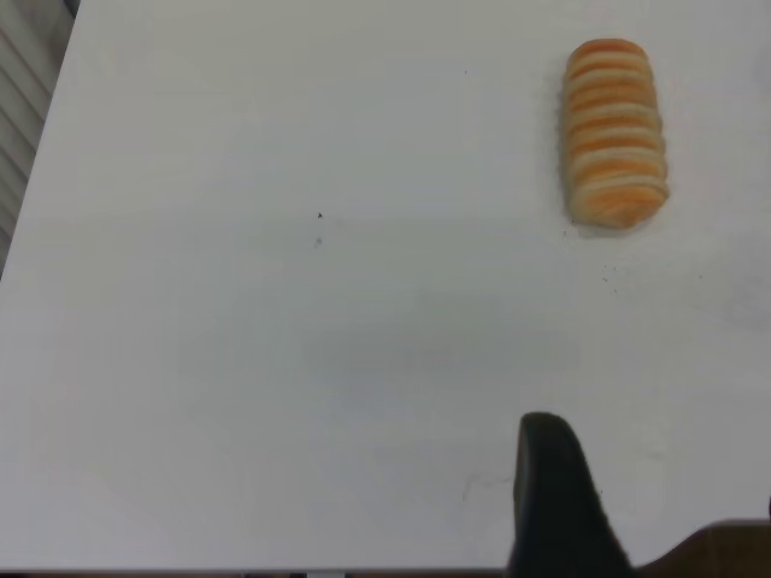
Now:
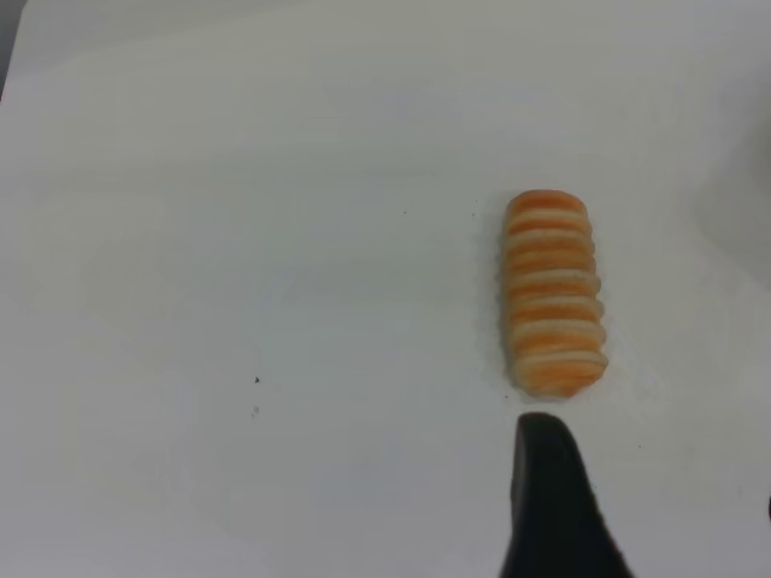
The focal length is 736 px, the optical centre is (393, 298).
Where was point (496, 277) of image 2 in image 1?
[556, 128]
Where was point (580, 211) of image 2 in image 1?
[642, 56]
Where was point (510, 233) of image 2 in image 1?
[571, 79]
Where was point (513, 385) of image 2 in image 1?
[572, 223]
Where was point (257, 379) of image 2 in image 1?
[320, 216]
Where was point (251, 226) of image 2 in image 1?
[317, 85]
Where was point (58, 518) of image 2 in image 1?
[132, 330]
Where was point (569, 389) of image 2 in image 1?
[629, 216]
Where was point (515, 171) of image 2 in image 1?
[576, 35]
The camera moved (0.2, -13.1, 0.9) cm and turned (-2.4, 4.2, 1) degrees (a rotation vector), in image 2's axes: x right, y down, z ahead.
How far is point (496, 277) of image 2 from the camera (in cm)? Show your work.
Match in image 1: (556, 128)
Lens distortion: small
Corrected for the turn = (556, 128) rotated by (2.4, -4.2, -1) degrees = (498, 95)
Shift in y = 95 - 277 = -182 px
Pixels from centre = 95 - 298 = -203 px
Depth = (focal length × move down - pixels from centre × move ahead) / shift = (736 × (-13.1) - (-203) × 0.9) / (-182) = (-9641.6 - (-182.7)) / (-182) = -9458.9 / (-182) = 52.0 cm
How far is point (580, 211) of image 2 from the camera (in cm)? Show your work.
Match in image 1: (642, 56)
Lens distortion: small
Corrected for the turn = (642, 56) rotated by (2.4, -4.2, -1) degrees = (582, 23)
Shift in y = 23 - 211 = -188 px
Pixels from centre = 23 - 298 = -275 px
Depth = (focal length × move down - pixels from centre × move ahead) / shift = (736 × (-13.1) - (-275) × 0.9) / (-188) = (-9641.6 - (-247.5)) / (-188) = -9394.1 / (-188) = 50.0 cm
